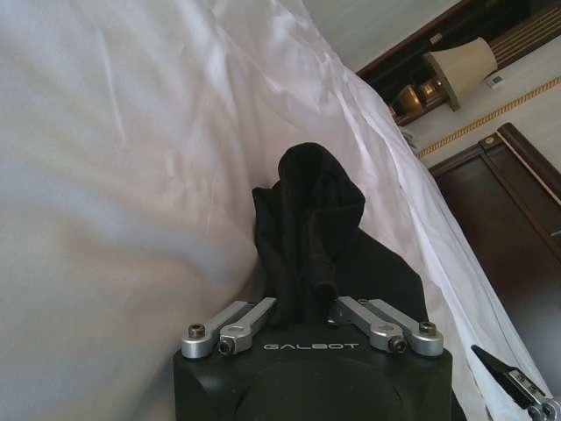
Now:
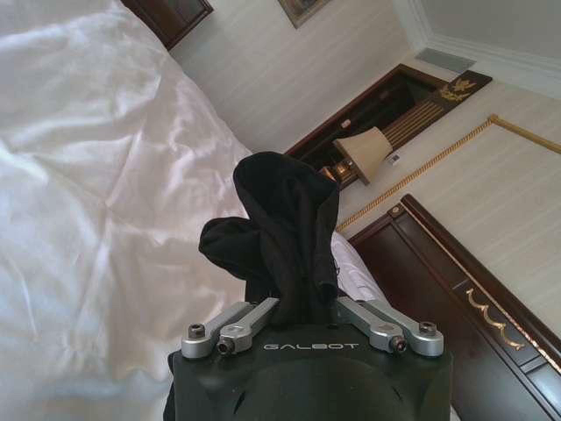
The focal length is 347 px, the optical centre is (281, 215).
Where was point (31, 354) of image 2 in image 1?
[121, 163]
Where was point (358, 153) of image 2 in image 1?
[452, 71]
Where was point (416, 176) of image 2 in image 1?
[522, 103]
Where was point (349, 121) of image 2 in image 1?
[440, 35]
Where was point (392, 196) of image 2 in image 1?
[487, 124]
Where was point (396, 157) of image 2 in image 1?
[498, 79]
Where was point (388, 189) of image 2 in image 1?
[483, 117]
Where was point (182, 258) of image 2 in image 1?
[299, 122]
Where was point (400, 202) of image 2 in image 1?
[496, 131]
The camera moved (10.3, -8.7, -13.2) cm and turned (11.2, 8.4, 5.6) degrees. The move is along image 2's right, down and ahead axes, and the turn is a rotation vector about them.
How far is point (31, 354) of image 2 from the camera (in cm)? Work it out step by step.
Same point in image 1: (121, 163)
Lens distortion: small
With the camera's turn undone = (121, 163) rotated by (-11.2, -8.4, -5.6) degrees = (54, 249)
Disparity in y = 249 - 354 = -105 px
Pixels from centre = 249 - 215 = 34 px
Depth = (focal length * move down - pixels from centre * move ahead) / disparity = (347 * (-8.7) - 34 * (-13.2)) / (-105) = (-3018.9 - (-448.8)) / (-105) = -2570.1 / (-105) = 24.5 cm
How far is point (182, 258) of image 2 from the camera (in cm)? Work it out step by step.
Same point in image 1: (299, 122)
Lens distortion: small
With the camera's turn undone = (299, 122) rotated by (-11.2, -8.4, -5.6) degrees = (243, 193)
Disparity in y = 193 - 258 = -65 px
Pixels from centre = 193 - 215 = -22 px
Depth = (focal length * move down - pixels from centre * move ahead) / disparity = (347 * (-8.7) - (-22) * (-13.2)) / (-65) = (-3018.9 - 290.4) / (-65) = -3309.3 / (-65) = 50.9 cm
